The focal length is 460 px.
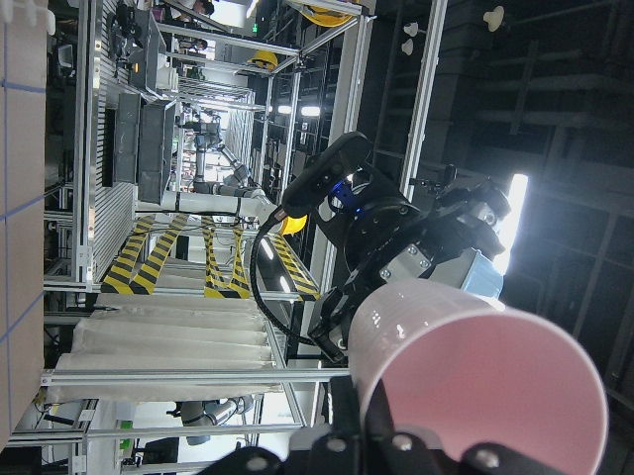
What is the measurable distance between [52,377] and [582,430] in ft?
4.394

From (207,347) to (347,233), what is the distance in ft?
8.370

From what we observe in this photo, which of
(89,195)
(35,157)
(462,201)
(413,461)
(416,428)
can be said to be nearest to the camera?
(413,461)

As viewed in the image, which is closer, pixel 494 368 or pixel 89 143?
pixel 494 368

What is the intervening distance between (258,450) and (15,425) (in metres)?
1.189

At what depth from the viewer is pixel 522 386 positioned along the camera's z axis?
0.173 m

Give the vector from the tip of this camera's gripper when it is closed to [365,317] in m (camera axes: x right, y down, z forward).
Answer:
(0.006, -0.025, 0.030)

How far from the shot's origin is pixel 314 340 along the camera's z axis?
0.309 m

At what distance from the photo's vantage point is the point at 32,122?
38.39 inches

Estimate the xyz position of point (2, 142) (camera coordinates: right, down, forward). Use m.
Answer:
(-0.578, -0.178, 0.834)

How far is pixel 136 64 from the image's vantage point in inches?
77.47

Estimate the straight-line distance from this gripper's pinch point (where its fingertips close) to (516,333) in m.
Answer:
0.063

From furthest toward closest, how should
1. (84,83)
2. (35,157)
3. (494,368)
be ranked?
(84,83), (35,157), (494,368)

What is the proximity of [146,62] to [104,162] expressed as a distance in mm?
556

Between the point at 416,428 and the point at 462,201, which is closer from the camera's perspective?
the point at 416,428

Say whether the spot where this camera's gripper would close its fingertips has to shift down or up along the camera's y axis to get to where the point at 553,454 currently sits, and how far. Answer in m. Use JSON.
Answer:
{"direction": "down", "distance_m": 0.019}

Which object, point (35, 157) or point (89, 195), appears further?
point (89, 195)

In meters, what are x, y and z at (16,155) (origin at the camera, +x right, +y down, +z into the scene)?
(-0.599, -0.165, 0.904)

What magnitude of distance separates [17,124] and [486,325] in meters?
1.007

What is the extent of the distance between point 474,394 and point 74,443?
2181 mm

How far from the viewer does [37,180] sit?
41.04 inches

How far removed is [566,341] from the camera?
0.146 m

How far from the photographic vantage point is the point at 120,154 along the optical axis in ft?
5.935

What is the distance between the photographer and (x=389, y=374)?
21.0 cm

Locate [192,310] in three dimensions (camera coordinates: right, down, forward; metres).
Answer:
(-0.854, 0.477, 3.087)

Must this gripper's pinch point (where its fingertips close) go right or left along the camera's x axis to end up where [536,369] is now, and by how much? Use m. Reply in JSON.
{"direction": "right", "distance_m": 0.065}

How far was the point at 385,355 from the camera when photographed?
0.139 meters
